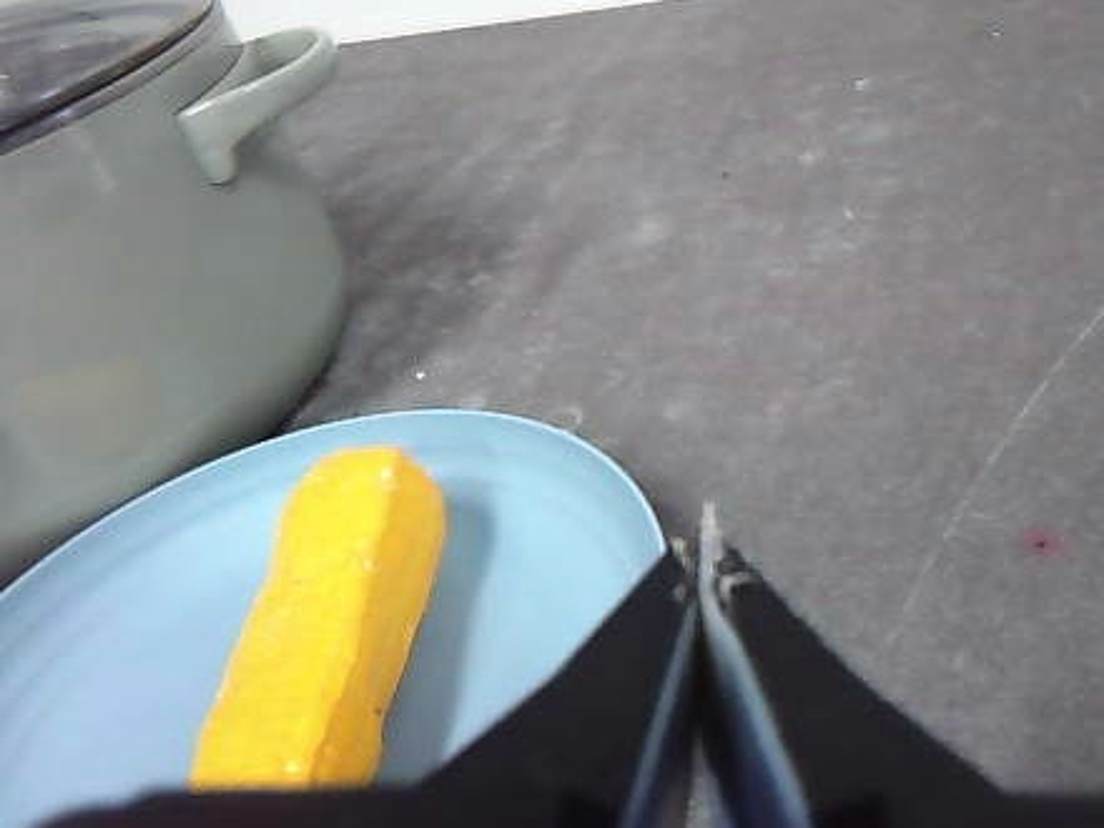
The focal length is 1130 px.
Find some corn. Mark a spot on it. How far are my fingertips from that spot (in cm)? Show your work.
Where the fingertips would meet: pixel (701, 571), depth: about 13.4 cm
Corn: pixel (322, 646), depth: about 25.6 cm
Forward = object depth - fingertip depth = 25.6 - 13.4 = 12.2 cm
Right of the fingertips: about -8.6 cm
Down from the fingertips: about 4.0 cm
Straight-line distance = sqrt(forward^2 + right^2 + down^2) = sqrt(12.2^2 + (-8.6)^2 + 4.0^2) = 15.5 cm
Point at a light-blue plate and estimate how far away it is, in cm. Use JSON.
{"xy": [66, 701], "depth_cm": 30.3}
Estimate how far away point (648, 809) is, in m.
0.090
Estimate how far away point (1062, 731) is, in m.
0.244
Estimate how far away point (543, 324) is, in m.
0.435
